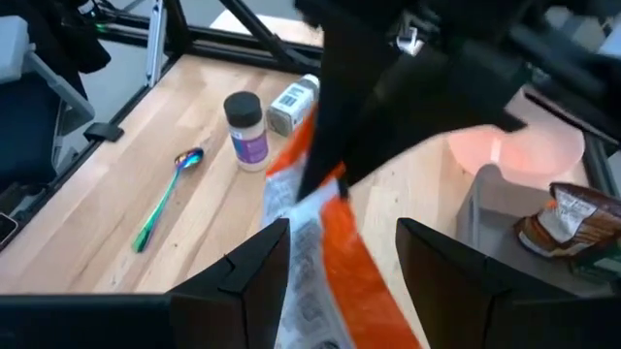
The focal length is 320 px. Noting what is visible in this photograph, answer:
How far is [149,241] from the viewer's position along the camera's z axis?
392 millimetres

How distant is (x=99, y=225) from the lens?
0.404m

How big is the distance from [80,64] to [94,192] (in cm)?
89.3

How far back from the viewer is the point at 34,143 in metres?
0.878

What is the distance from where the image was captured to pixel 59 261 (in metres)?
0.375

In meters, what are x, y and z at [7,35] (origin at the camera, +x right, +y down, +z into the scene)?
(-0.723, -0.336, 0.740)

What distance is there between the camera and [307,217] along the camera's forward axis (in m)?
0.113

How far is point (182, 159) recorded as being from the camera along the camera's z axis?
0.448 m

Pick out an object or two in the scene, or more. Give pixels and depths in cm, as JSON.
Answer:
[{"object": "grey bin", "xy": [495, 194], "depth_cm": 38.5}]

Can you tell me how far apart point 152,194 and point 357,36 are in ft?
1.400

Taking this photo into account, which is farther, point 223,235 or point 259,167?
point 259,167

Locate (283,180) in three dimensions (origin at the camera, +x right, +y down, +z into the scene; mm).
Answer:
(-12, 2, 138)

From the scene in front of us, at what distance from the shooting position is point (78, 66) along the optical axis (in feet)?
3.466

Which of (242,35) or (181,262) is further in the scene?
(242,35)

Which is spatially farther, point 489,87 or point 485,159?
point 485,159

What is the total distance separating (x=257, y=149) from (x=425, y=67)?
344mm

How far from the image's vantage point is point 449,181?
1.477 feet

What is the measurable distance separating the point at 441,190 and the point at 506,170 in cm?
9.3
